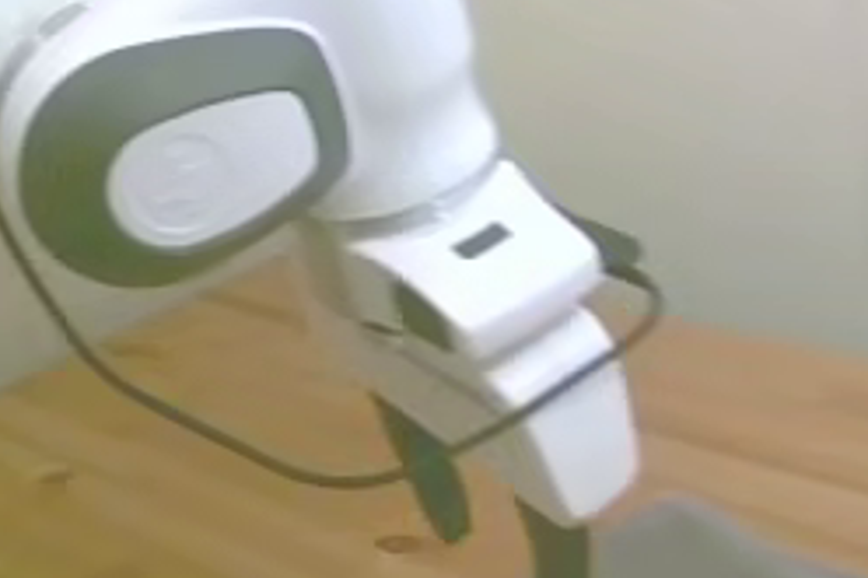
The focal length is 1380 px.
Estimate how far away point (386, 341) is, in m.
0.584
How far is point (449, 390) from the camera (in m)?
0.549
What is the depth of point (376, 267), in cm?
50.4
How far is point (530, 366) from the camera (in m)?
0.488
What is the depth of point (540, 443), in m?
0.490
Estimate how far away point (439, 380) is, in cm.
55.4
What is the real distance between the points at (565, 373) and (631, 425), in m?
0.039
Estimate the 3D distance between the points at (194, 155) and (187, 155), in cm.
0.2
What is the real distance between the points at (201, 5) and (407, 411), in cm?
25.0
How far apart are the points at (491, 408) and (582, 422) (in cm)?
4.3
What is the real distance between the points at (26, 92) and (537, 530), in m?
0.268
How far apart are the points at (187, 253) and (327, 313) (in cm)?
18.8
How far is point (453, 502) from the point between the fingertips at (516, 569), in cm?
4.4
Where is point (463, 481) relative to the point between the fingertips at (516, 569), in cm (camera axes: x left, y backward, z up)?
2.5, -2.4, 3.3
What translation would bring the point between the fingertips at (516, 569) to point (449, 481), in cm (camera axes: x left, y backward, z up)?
3.1, -1.9, 3.5
